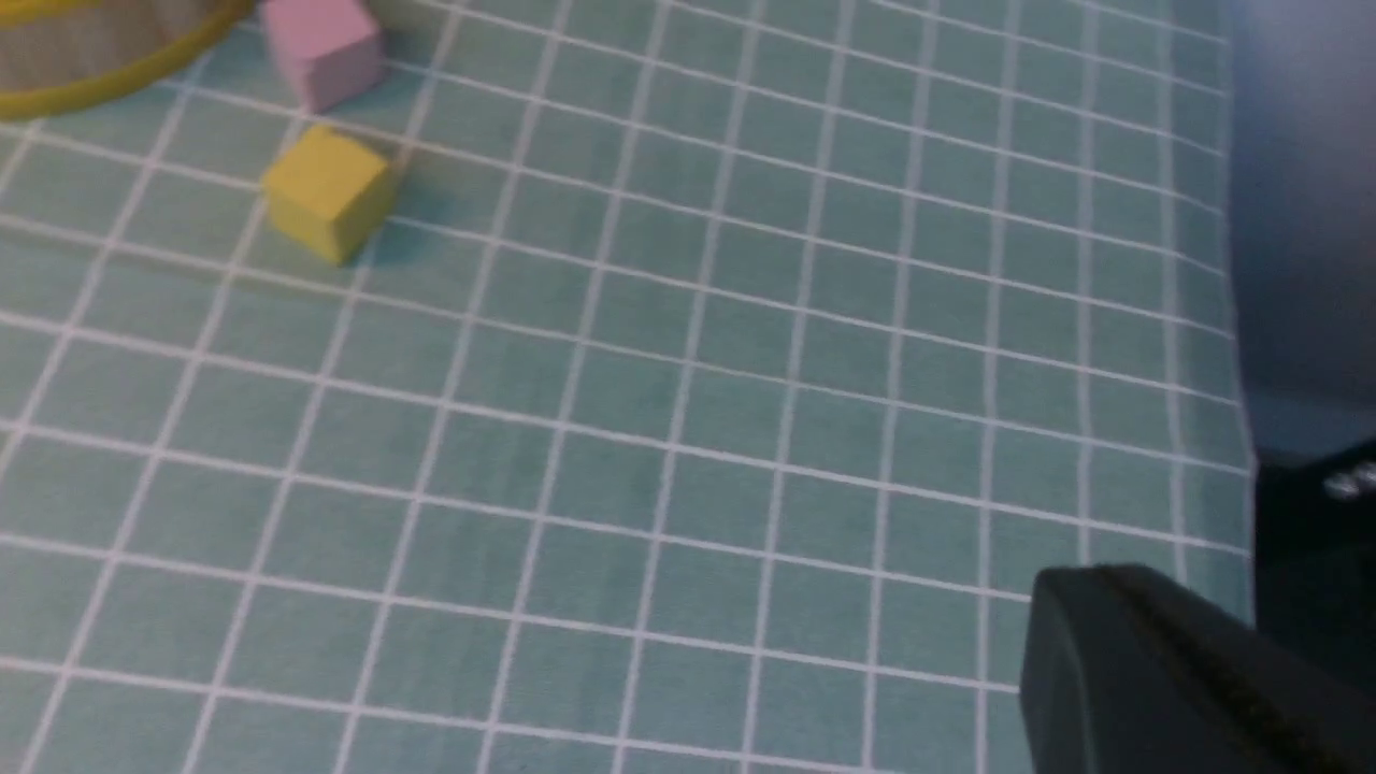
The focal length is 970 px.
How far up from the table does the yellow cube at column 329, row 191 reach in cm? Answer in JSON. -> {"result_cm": 3.5}
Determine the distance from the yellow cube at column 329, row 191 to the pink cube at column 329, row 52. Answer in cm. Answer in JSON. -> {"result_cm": 6.8}
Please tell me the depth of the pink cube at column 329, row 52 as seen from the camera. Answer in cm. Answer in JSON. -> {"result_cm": 40.6}
